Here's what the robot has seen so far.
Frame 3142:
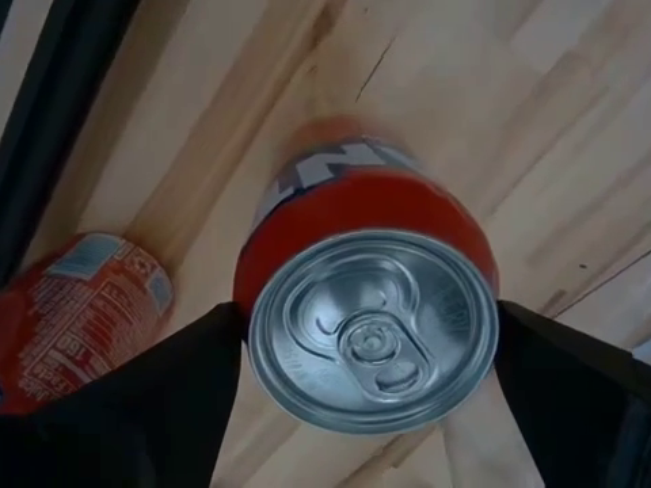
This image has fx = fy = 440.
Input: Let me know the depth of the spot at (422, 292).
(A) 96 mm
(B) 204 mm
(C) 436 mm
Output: (A) 96 mm
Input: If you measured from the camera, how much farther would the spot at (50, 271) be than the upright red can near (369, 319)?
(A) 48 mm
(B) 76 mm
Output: (B) 76 mm
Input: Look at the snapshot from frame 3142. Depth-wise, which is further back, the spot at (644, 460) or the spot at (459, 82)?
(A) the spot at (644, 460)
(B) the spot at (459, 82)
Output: (B) the spot at (459, 82)
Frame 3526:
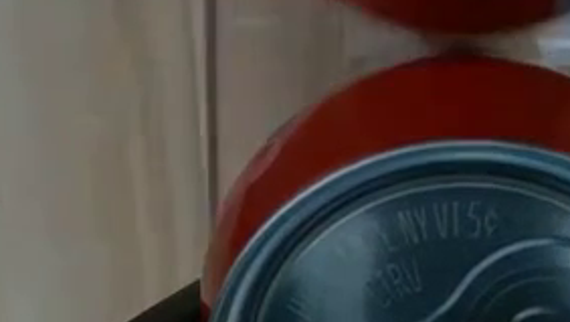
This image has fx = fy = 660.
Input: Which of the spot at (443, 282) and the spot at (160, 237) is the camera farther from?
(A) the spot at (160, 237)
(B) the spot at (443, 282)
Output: (A) the spot at (160, 237)
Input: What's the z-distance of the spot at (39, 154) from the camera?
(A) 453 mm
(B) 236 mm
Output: (B) 236 mm
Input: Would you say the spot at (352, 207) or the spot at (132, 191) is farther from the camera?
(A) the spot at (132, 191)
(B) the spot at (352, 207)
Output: (A) the spot at (132, 191)
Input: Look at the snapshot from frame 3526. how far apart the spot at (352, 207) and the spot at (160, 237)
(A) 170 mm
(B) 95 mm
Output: (A) 170 mm
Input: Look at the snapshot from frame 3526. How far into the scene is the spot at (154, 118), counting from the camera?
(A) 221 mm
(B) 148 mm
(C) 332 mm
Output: (A) 221 mm
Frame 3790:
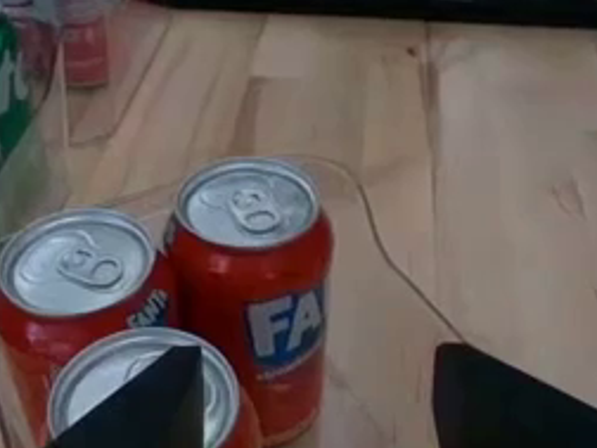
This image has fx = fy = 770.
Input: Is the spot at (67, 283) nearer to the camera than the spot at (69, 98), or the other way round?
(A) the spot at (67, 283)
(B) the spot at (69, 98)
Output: (A) the spot at (67, 283)
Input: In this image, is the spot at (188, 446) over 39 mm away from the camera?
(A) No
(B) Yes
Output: (B) Yes
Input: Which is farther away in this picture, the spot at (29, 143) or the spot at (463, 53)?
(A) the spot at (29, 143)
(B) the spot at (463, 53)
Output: (B) the spot at (463, 53)
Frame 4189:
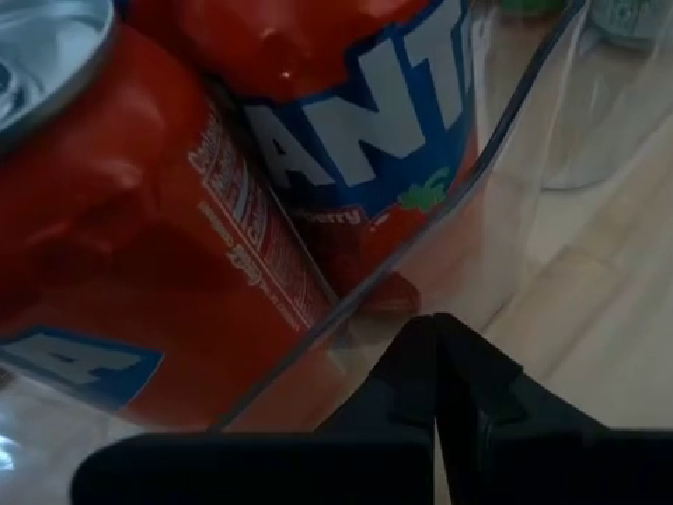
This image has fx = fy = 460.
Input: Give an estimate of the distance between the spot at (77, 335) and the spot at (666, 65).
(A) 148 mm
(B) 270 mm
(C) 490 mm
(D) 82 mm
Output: (B) 270 mm
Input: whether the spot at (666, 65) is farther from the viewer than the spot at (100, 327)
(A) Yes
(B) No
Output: (A) Yes
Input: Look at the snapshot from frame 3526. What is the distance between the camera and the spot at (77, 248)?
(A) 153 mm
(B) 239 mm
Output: (B) 239 mm
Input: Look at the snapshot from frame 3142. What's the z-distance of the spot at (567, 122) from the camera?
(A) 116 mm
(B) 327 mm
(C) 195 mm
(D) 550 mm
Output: (C) 195 mm
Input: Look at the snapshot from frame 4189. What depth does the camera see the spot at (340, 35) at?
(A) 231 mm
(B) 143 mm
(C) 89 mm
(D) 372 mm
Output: (C) 89 mm
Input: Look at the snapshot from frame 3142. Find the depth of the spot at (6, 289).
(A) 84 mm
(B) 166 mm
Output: (B) 166 mm
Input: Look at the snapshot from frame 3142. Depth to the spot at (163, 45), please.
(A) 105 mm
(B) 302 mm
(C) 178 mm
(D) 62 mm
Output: (C) 178 mm
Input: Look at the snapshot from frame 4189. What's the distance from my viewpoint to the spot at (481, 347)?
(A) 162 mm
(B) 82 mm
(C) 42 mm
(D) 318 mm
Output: (B) 82 mm
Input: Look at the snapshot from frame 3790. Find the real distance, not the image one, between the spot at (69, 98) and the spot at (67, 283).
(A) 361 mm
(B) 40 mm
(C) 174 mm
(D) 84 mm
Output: (A) 361 mm
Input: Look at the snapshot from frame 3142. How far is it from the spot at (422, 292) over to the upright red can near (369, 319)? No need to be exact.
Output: 13 mm.
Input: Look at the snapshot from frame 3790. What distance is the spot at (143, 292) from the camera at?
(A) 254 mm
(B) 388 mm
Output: (A) 254 mm
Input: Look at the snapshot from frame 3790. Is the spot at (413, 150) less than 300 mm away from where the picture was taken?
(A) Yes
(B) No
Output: (B) No
